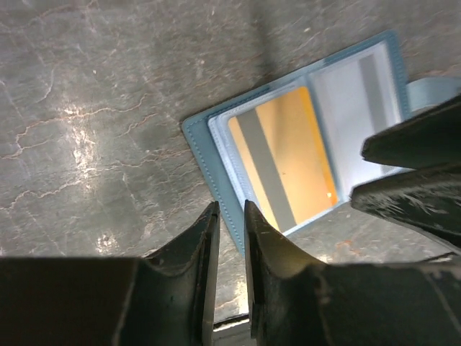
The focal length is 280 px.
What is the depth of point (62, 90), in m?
0.145
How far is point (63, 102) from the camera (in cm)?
14.7
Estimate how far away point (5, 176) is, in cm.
14.7
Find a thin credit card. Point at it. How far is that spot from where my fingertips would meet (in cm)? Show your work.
Where the fingertips would meet: at (230, 211), depth ≈ 14.9 cm
Thin credit card: at (276, 135), depth ≈ 17.7 cm
Forward = object depth − fingertip depth = 17.7 − 14.9 = 2.8 cm
Right of the fingertips ≈ 2.8 cm
Down from the fingertips ≈ -4.4 cm
Distance = √(forward² + right² + down²) = √(2.8² + 2.8² + (-4.4)²) = 5.9 cm
